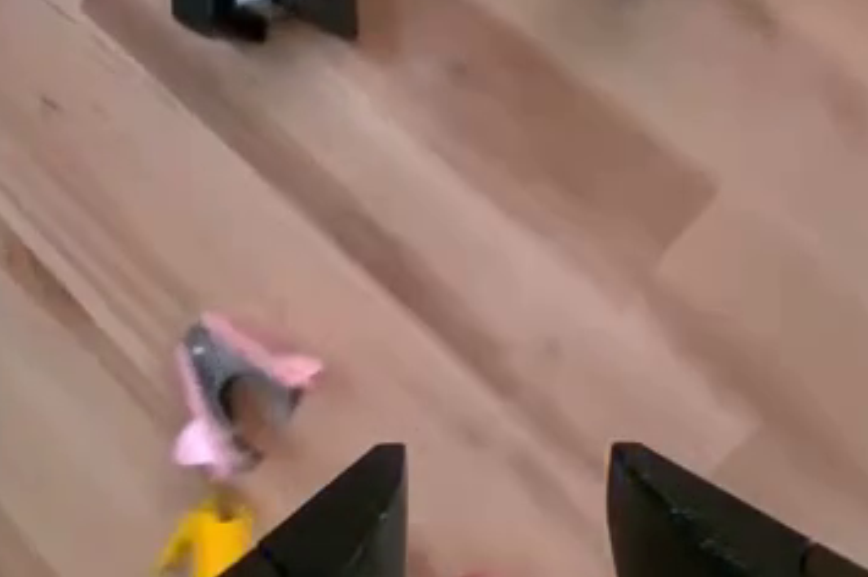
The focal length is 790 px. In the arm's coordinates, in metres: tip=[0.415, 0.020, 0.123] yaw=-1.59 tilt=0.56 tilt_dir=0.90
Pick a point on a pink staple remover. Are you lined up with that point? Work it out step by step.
Pink staple remover: at (223, 360)
Going straight down, the gripper lands at: (683, 395)
Offset right in the image ≈ -0.145 m
Offset up in the image ≈ 0.006 m
Image right, in the arm's axes = (cos(yaw), sin(yaw)) = (cos(-1.59), sin(-1.59)) = (-0.019, -1.000)
Image up, in the arm's axes = (-sin(yaw), cos(yaw)) = (1.000, -0.019)
Move = offset right × image right + offset up × image up = -0.145 × (-0.019, -1.000) + 0.006 × (1.000, -0.019) = (0.009, 0.145) m
New position = tip + move = (0.415, 0.020) + (0.009, 0.145) = (0.424, 0.165) m
Distance to move = √(0.009² + 0.145²) = 0.145 m
Lined up (within 0.02 m)? 0.145 ≥ 0.02, so no
